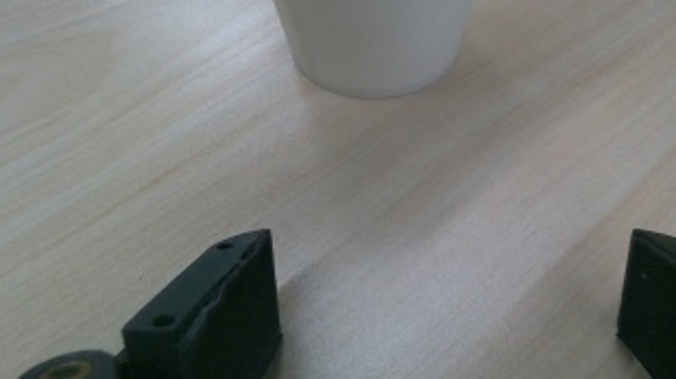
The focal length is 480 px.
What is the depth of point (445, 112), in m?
0.146
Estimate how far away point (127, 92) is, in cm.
14.6
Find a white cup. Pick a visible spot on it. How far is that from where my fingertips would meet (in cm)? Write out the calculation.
Where the fingertips would meet: pixel (443, 260), depth ≈ 11.4 cm
White cup: pixel (373, 18), depth ≈ 12.0 cm
Forward = object depth - fingertip depth = 12.0 - 11.4 = 0.6 cm
Right of the fingertips ≈ -1.7 cm
Down from the fingertips ≈ -6.1 cm
Total distance = sqrt(forward^2 + right^2 + down^2) = sqrt(0.6^2 + (-1.7)^2 + (-6.1)^2) = 6.4 cm
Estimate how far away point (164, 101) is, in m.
0.144
